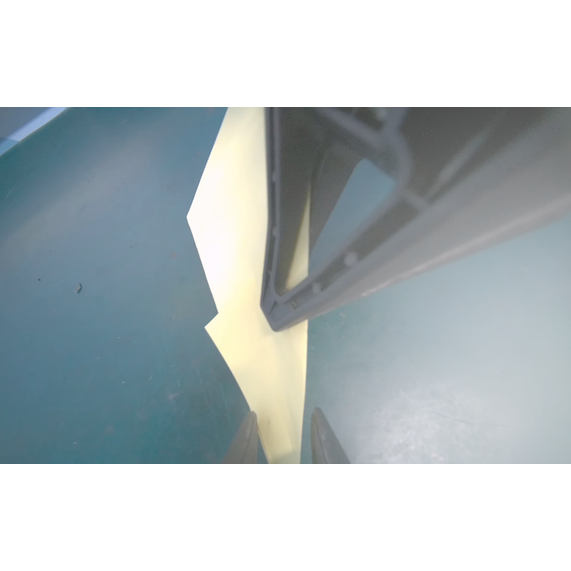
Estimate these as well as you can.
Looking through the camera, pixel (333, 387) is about 0.118 meters away.
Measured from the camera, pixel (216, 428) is 0.124 meters away.
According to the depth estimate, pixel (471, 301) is 0.117 meters from the camera.
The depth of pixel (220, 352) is 0.139 meters.
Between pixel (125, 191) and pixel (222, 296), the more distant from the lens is pixel (125, 191).
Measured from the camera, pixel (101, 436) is 0.138 meters away.
